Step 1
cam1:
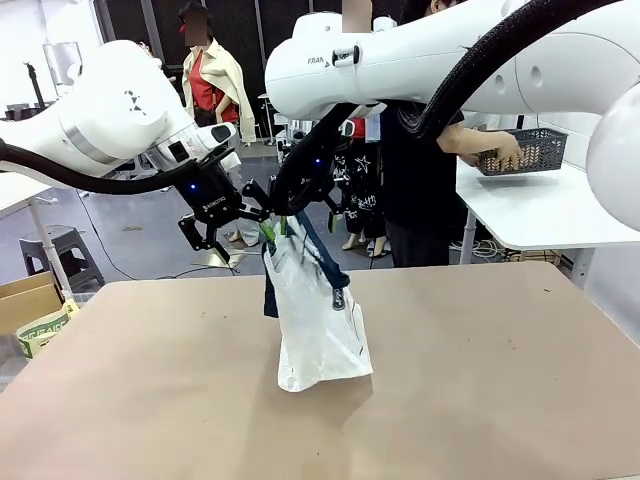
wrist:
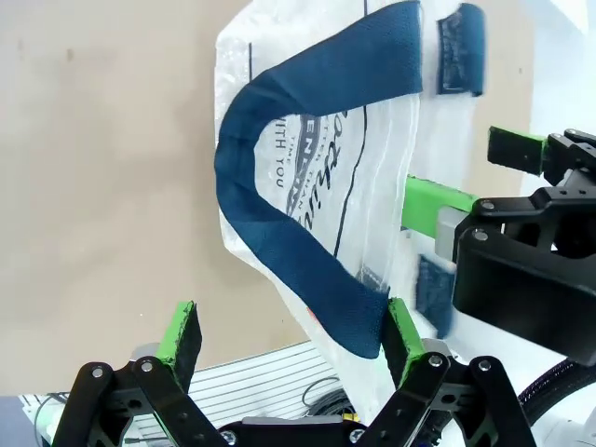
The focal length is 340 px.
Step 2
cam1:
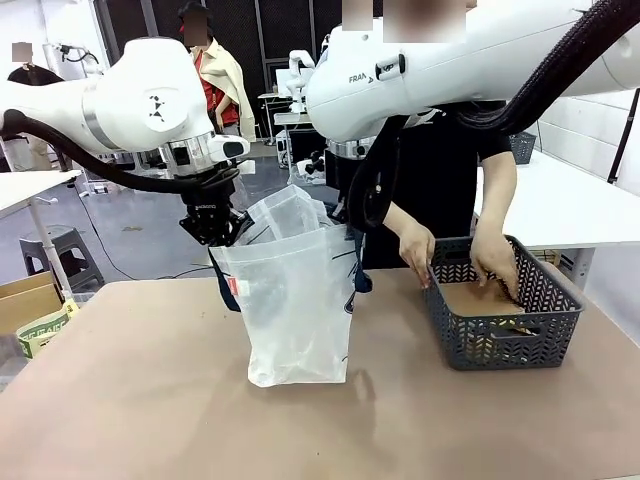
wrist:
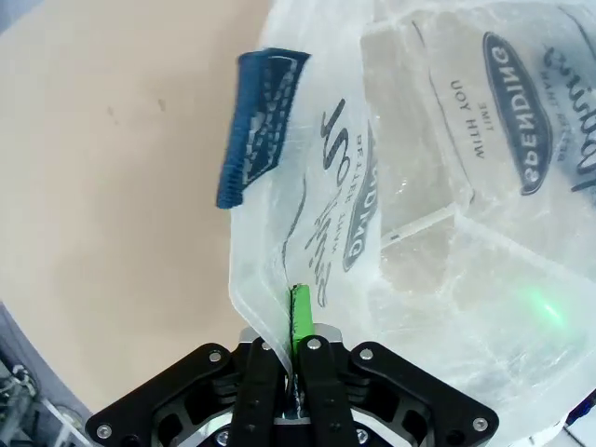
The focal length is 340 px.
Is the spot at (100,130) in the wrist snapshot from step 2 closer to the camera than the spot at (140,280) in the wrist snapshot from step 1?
yes
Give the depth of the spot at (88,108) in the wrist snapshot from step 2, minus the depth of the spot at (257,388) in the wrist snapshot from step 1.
-40.4 cm
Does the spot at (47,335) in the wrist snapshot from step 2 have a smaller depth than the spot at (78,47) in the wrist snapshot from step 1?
no
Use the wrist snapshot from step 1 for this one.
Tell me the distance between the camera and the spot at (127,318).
approx. 35.0 cm
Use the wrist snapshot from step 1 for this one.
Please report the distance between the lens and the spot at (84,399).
approx. 7.4 cm
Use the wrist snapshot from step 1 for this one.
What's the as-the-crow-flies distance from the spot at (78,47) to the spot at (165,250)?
approx. 23.7 cm
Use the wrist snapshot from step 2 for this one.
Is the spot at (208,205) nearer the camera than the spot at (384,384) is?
no
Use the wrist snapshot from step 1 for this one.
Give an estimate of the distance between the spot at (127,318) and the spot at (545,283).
approx. 39.7 cm
